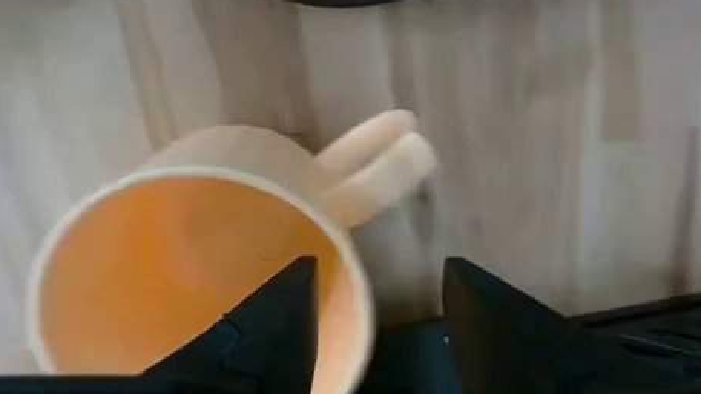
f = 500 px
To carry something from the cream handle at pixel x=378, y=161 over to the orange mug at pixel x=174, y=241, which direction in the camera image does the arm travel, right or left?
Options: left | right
left
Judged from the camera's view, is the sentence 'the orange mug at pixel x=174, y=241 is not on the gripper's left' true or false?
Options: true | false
false
